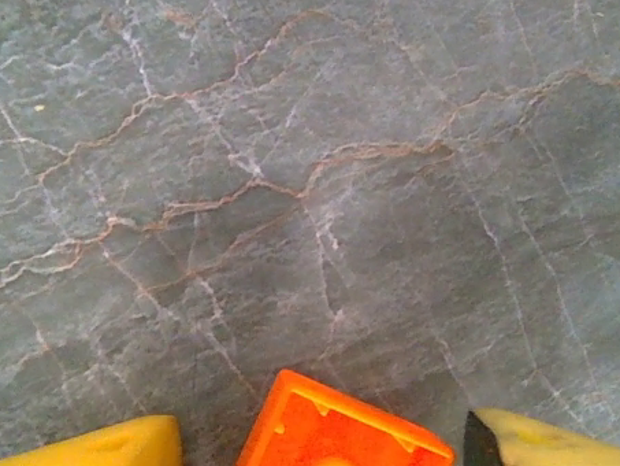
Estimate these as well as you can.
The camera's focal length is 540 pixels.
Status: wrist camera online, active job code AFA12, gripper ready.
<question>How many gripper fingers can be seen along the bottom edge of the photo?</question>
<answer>Two</answer>
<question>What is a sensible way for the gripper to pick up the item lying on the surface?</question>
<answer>Turn the gripper to line up with two opposite sides of the item, then close gently and lift.</answer>
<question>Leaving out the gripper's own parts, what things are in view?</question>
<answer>An orange plastic object with a raised rim and a grey, veined, marble-like surface.</answer>
<question>Along the viewing direction, how far away is the grey marbled table at (320, 115)? Answer in centimeters. No need to be exact. Write numbers in words.</question>
<answer>ten centimetres</answer>
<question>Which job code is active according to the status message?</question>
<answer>AFA12</answer>
